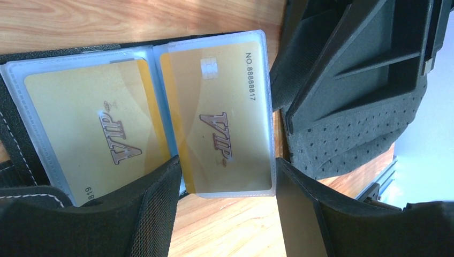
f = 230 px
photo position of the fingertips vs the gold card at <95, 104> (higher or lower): lower
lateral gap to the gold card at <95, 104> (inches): left 2.5
